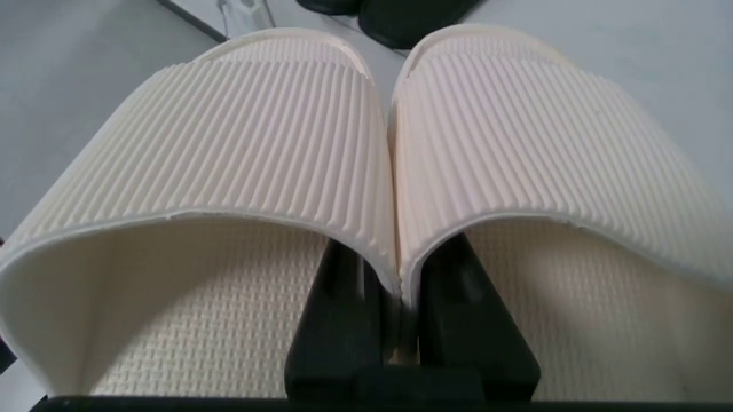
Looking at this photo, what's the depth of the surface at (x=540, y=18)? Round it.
33 cm
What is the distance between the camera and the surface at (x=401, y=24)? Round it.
34 cm
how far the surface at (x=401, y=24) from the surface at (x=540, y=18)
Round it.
12 cm
